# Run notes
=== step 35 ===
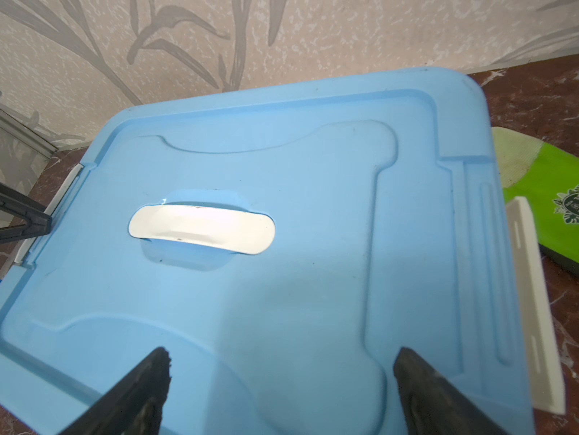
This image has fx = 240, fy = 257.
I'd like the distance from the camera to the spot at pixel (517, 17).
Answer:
14 inches
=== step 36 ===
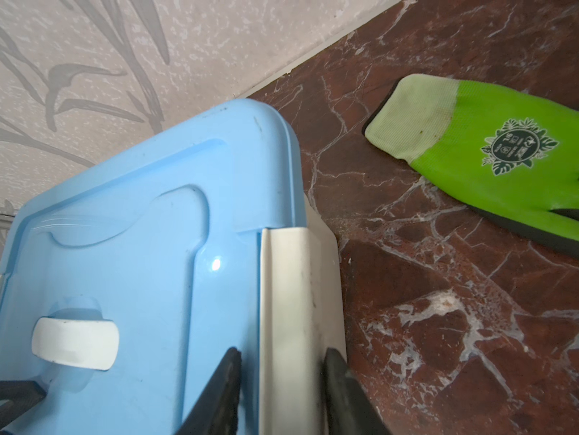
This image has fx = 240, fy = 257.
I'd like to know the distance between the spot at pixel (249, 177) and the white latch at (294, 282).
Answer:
2 inches
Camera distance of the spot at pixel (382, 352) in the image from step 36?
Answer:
9 inches
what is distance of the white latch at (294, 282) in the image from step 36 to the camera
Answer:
4 inches
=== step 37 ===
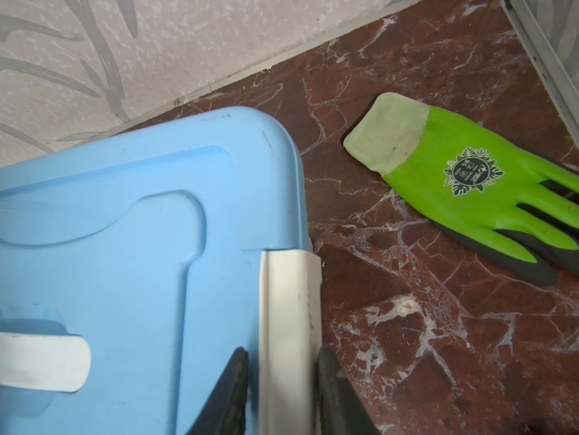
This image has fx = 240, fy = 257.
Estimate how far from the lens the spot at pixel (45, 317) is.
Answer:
5 inches
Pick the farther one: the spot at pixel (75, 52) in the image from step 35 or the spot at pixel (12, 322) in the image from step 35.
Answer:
The spot at pixel (75, 52) in the image from step 35
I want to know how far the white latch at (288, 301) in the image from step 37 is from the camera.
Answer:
4 inches
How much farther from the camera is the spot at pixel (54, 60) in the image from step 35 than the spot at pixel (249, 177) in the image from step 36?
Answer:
14 inches
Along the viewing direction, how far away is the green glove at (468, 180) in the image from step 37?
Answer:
9 inches
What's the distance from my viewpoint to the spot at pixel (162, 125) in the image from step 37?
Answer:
5 inches
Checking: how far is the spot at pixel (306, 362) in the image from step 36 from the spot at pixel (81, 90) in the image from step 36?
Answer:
21 inches
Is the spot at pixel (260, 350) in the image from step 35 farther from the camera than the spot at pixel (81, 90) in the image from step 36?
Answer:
No
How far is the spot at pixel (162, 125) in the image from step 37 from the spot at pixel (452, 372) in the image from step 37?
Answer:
11 inches
